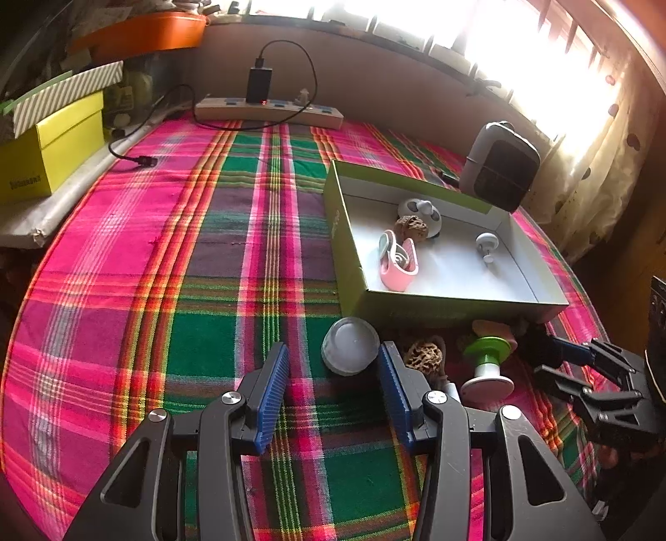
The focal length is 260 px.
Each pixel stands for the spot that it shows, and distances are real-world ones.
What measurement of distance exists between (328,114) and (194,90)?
0.33 m

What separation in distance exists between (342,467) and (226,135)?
373 millimetres

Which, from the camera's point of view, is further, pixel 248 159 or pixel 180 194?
pixel 248 159

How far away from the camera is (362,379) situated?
0.13 metres

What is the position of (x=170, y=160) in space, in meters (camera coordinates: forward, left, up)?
(0.216, 0.178, 0.135)

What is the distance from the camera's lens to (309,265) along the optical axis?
170 millimetres

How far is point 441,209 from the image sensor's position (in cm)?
26.0

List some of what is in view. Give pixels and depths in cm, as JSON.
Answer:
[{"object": "white knob", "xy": [486, 246], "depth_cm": 23.2}, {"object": "pink holder", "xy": [398, 260], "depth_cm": 17.0}, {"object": "green-and-white spool", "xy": [487, 358], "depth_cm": 12.9}, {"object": "dark heater", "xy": [500, 167], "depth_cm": 28.1}, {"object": "white round jar", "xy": [350, 352], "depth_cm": 11.9}, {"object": "open green box", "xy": [352, 287], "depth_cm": 13.9}]

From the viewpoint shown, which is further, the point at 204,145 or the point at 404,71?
the point at 404,71

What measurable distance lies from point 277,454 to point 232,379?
4.2 cm

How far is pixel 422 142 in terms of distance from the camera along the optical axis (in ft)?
1.67

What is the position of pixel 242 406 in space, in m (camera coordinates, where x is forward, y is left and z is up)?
(0.073, 0.029, -0.040)

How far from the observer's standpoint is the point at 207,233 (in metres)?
0.17

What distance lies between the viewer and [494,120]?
0.49 meters

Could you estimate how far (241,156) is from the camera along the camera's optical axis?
0.813ft

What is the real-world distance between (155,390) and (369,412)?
10.8cm

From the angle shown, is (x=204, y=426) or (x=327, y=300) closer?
(x=204, y=426)

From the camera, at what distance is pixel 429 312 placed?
0.14 metres
